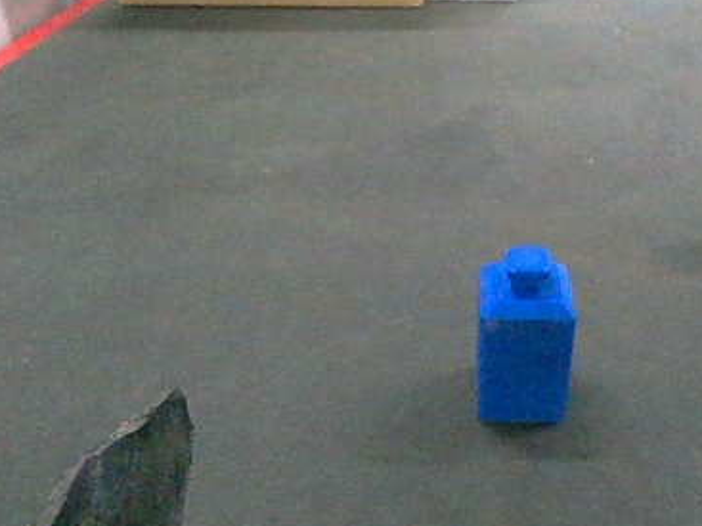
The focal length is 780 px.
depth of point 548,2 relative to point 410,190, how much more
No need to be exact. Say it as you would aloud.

fifty-one centimetres

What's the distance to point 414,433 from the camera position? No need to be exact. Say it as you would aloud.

forty centimetres

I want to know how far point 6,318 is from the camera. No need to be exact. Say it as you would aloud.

fifty-two centimetres

